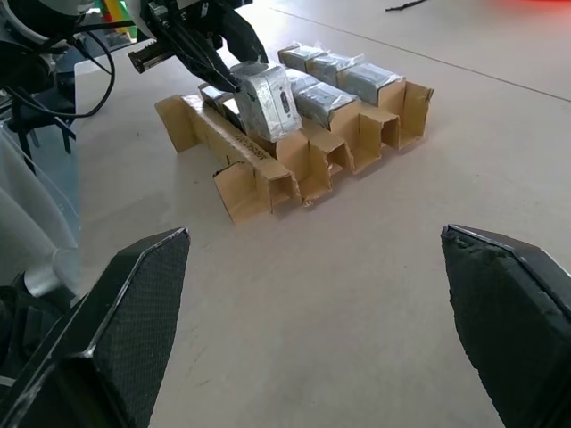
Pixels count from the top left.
Depth to the spot at pixel (467, 168), please. Report lengths in cm.
Answer:
Approximately 23.3 centimetres.
Kindly provide the distance between the tray at (254, 183) and the spot at pixel (385, 161). Report lengths in cm.
Answer:
Approximately 9.7 centimetres.
distance camera the tray at (254, 183)
Report lengths in cm.
Answer:
Approximately 24.3 centimetres.
Distance between the spot at pixel (283, 232) and the spot at pixel (29, 92) please
Report lengths in cm.
Answer:
Approximately 34.4 centimetres.
Depth estimate for the spot at pixel (385, 161), please. Report lengths in cm.
Answer:
Approximately 25.8 centimetres.
What depth does the camera see the spot at pixel (270, 103) at (cm)?
Answer:
Approximately 22.9 centimetres.
What's the camera depth reading for the spot at pixel (283, 232) (cm)?
Answer:
Approximately 22.8 centimetres.
